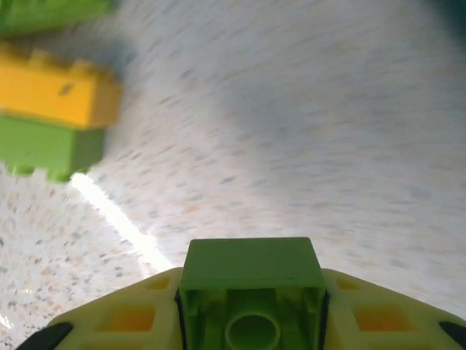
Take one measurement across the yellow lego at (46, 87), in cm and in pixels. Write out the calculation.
Physical span ≈ 2.4 cm
Edges: (39, 118), (53, 57)
Apparent span = √((53 − 39)² + (118 − 57)²) = 63 px
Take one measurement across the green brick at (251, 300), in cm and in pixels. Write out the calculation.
Physical span ≈ 3.2 cm
Edges: (181, 300), (323, 300)
Apparent span = 323 − 181 = 142 px
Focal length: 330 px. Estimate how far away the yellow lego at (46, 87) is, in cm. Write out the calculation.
Depth = focal length × physical span ÷ apparent span = 330 × 2.4 ÷ 63 = 12.6 cm
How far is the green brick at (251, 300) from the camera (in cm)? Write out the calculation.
Depth = focal length × physical span ÷ apparent span = 330 × 3.2 ÷ 142 = 7.4 cm
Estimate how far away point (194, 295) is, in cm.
7.8
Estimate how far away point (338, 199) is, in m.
0.17
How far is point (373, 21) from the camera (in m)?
0.15
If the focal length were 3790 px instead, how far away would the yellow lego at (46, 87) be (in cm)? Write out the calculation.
Depth = focal length × physical span ÷ apparent span = 3790 × 2.4 ÷ 63 = 144.4 cm
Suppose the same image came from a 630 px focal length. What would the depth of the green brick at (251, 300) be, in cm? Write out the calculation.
Depth = focal length × physical span ÷ apparent span = 630 × 3.2 ÷ 142 = 14.2 cm
